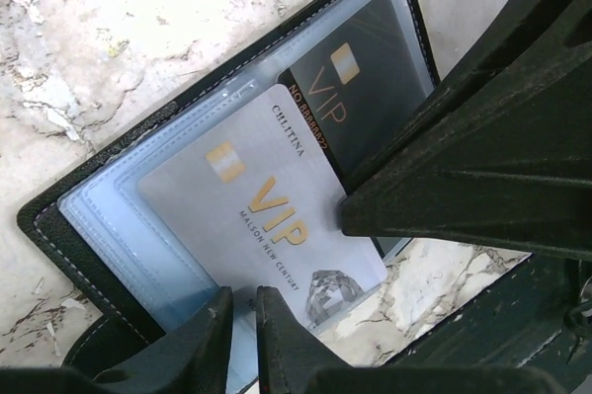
Prompt: in the picture, is the black VIP credit card at 352,84 down or up relative to the card holder at 46,227?
(a) down (b) up
Response: (b)

Prompt: Is the grey card at 244,193 too wide to fit between gripper fingers opened all the way to 2 cm?
(a) No (b) Yes
Response: (b)

Prompt: Move the card holder at 46,227, not the camera: which way, horizontally, gets it centred in the image?
(a) right (b) left
Response: (a)

Prompt: in the image, relative to the black VIP credit card at 352,84, is the card holder at 46,227 left or right?
(a) left (b) right
Response: (a)

